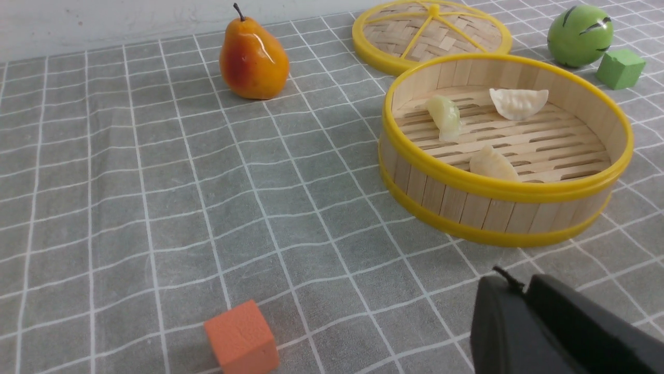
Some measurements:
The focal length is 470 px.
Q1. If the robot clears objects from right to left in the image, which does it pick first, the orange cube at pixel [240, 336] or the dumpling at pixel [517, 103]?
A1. the dumpling

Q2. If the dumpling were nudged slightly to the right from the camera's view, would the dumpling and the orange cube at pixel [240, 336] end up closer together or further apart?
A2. further apart

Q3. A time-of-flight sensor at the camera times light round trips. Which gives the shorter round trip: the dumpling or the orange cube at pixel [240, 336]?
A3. the orange cube

